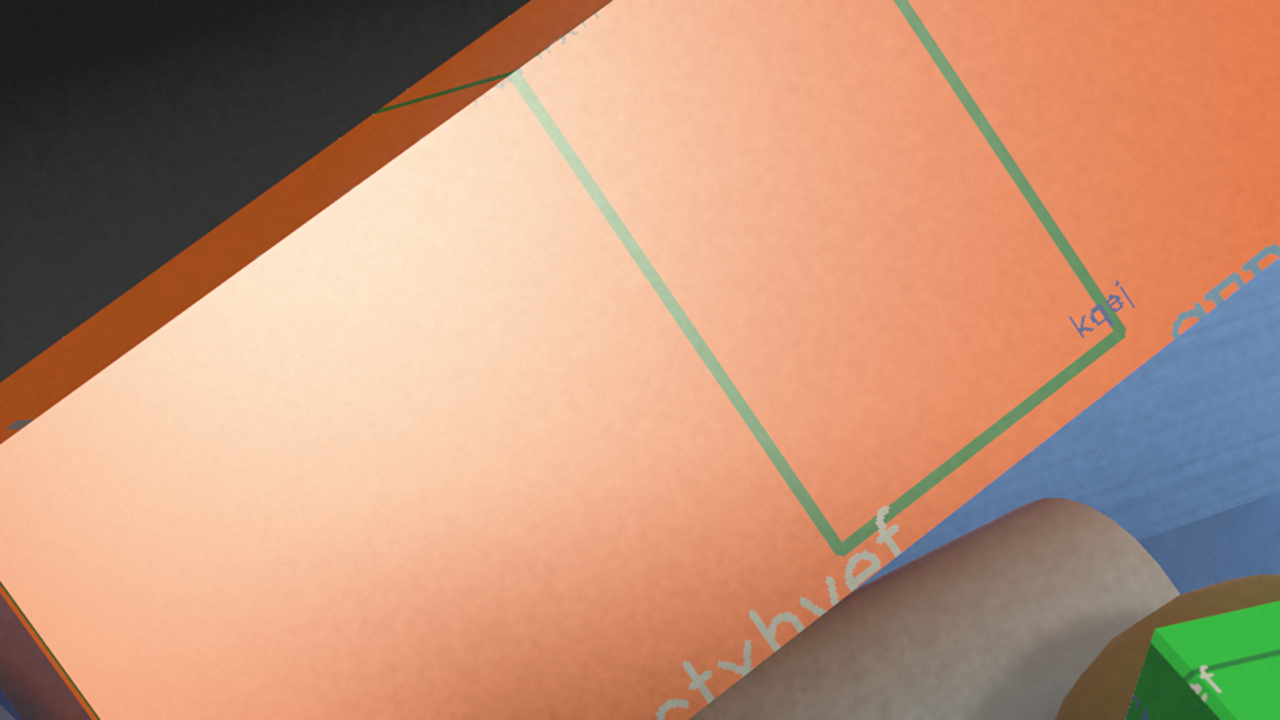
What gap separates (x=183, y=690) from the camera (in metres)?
0.55

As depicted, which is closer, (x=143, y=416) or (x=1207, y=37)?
(x=143, y=416)

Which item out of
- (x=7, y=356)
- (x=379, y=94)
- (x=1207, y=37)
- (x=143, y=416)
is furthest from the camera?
(x=379, y=94)

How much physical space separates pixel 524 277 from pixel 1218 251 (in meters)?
0.10

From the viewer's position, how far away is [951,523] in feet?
2.43

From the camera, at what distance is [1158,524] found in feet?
2.51

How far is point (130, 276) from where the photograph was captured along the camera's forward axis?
911 mm

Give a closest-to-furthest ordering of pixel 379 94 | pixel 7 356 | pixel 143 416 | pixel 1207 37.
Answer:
pixel 143 416 < pixel 1207 37 < pixel 7 356 < pixel 379 94

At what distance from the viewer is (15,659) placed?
0.58 meters

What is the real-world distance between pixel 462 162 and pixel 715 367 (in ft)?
0.14

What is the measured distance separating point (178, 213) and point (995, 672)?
0.37 metres

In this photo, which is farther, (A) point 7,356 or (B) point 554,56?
(A) point 7,356

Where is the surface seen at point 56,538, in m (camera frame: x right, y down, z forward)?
(-0.072, 0.022, 0.548)

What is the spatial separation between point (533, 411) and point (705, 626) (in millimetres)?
36

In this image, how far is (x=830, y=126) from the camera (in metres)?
0.58

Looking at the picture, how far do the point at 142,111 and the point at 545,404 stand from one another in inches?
17.55

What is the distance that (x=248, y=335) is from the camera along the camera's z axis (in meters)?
0.56

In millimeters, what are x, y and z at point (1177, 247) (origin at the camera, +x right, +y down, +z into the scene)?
(72, -15, 594)

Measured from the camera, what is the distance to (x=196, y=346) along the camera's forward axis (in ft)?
1.81

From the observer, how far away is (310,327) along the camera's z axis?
0.56 m

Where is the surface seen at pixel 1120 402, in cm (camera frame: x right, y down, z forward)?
(8.1, 0.7, 75.2)

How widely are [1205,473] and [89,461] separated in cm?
27.4
